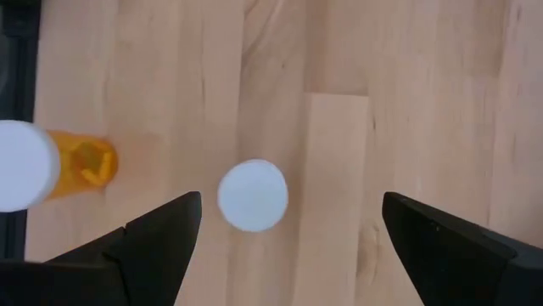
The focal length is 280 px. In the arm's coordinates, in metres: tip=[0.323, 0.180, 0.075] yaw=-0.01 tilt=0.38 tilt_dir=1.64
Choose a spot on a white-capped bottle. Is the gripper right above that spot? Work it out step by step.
White-capped bottle: at (253, 195)
Going straight down, the gripper lands at: (293, 195)
Error right in the image ≈ -0.019 m
Error up in the image ≈ 0.001 m
Image right, in the arm's axes = (cos(yaw), sin(yaw)) = (cos(-0.01), sin(-0.01)) = (1.000, -0.010)
Image up, in the arm's axes = (-sin(yaw), cos(yaw)) = (0.010, 1.000)
Move = error right * image right + error up * image up = -0.019 * (1.000, -0.010) + 0.001 * (0.010, 1.000) = (-0.019, 0.001) m
Target = tip + move = (0.323, 0.180) + (-0.019, 0.001) = (0.304, 0.181) m
Distance to move = sqrt((-0.019)^2 + 0.001^2) = 0.019 m
Lined up (within 0.02 m)? 0.019 < 0.02, so yes
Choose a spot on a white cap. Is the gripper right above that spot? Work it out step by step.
White cap: at (51, 166)
Going straight down, the gripper lands at: (293, 195)
Error right in the image ≈ -0.119 m
Error up in the image ≈ 0.013 m
Image right, in the arm's axes = (cos(yaw), sin(yaw)) = (cos(-0.01), sin(-0.01)) = (1.000, -0.010)
Image up, in the arm's axes = (-sin(yaw), cos(yaw)) = (0.010, 1.000)
Move = error right * image right + error up * image up = -0.119 * (1.000, -0.010) + 0.013 * (0.010, 1.000) = (-0.119, 0.014) m
Target = tip + move = (0.323, 0.180) + (-0.119, 0.014) = (0.204, 0.194) m
Distance to move = sqrt((-0.119)^2 + 0.014^2) = 0.120 m
Lined up (within 0.02 m)? 0.120 >= 0.02, so no
